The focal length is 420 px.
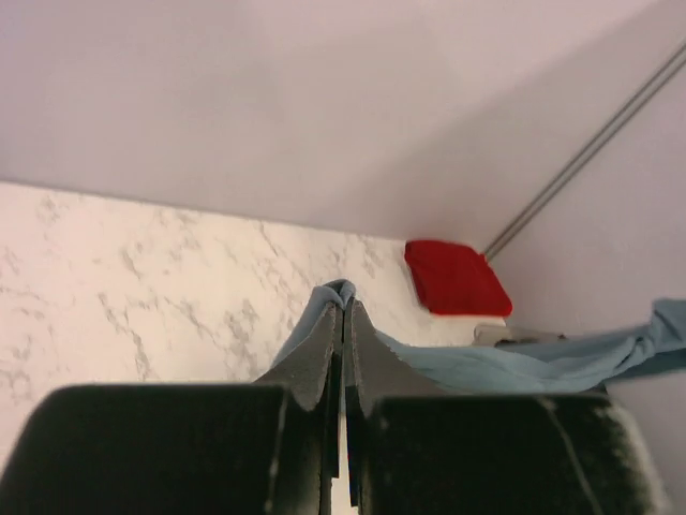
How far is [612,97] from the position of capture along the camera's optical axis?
34.92 inches

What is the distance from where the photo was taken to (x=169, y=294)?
730mm

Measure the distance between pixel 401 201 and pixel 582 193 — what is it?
437 mm

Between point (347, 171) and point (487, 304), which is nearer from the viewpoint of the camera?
point (347, 171)

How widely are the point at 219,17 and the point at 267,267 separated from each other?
450mm

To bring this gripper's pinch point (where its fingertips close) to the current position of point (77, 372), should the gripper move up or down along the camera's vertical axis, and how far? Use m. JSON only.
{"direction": "down", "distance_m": 0.143}

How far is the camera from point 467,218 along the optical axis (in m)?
1.107

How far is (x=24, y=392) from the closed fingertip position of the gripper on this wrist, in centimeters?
60.6

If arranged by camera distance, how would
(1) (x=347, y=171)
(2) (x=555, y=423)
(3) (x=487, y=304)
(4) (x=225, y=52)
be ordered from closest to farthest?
(2) (x=555, y=423) < (4) (x=225, y=52) < (1) (x=347, y=171) < (3) (x=487, y=304)

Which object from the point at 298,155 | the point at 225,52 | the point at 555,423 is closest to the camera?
the point at 555,423

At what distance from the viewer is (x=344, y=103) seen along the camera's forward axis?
2.526ft

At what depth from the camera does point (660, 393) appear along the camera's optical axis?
0.814 meters

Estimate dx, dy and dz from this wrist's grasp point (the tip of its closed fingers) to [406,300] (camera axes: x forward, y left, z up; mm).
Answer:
(825, -135, -78)

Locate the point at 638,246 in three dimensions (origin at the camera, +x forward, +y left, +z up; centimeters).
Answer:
(87.7, -61.0, 2.7)

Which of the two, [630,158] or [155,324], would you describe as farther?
[630,158]

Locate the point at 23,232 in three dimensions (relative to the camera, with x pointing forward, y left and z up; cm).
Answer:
(68.9, 54.1, 4.5)

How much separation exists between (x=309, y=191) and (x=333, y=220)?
0.377 ft

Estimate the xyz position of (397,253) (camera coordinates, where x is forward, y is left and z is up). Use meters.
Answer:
(1.075, -0.122, 0.014)

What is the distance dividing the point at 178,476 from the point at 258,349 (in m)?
0.735

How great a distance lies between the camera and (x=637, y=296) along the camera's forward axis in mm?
870

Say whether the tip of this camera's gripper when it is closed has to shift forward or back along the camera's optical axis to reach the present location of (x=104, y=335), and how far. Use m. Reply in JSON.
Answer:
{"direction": "forward", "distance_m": 0.490}

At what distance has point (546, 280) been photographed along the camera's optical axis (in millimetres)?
1067

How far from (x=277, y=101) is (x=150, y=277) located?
0.381 m

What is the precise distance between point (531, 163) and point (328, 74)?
0.552 metres

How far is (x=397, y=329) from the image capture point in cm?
90.4

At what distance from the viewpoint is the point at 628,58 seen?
0.820 metres

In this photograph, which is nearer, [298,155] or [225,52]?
[225,52]
